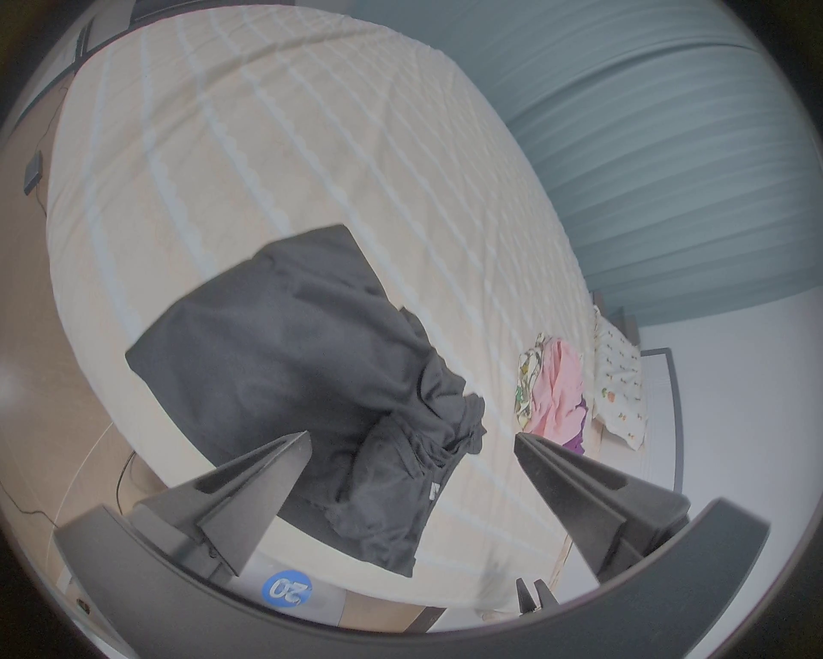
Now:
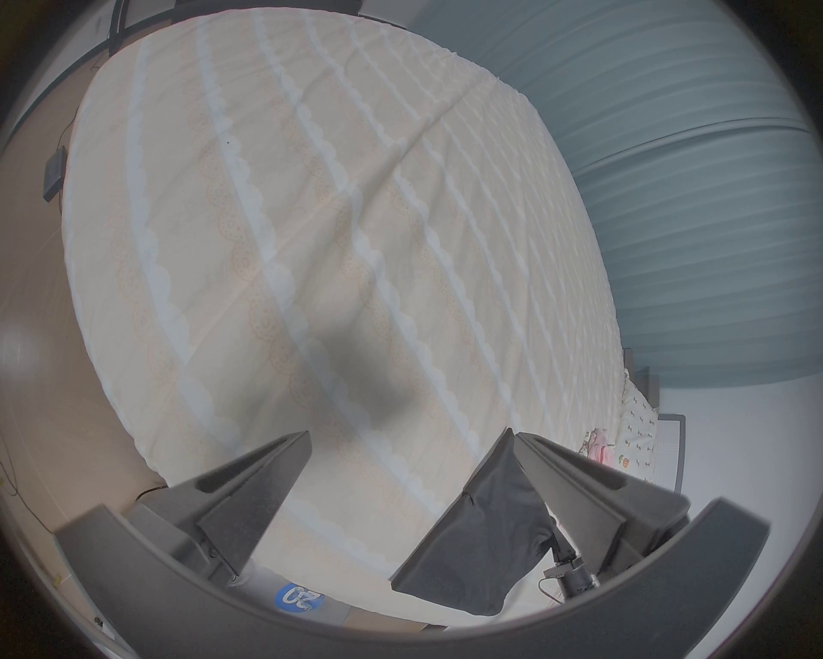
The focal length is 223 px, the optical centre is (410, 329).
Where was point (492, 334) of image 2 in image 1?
[318, 146]
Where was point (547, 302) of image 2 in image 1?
[420, 156]
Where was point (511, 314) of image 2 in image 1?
[351, 142]
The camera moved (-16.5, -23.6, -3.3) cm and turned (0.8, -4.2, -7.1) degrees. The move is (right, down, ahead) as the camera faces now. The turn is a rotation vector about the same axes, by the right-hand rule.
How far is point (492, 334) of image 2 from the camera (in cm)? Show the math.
In image 1: (318, 146)
Lens distortion: too large to triangulate
Depth by eye ≈ 25.4 cm
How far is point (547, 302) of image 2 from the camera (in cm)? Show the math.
In image 1: (420, 156)
Lens distortion: too large to triangulate
Depth by eye ≈ 35.6 cm
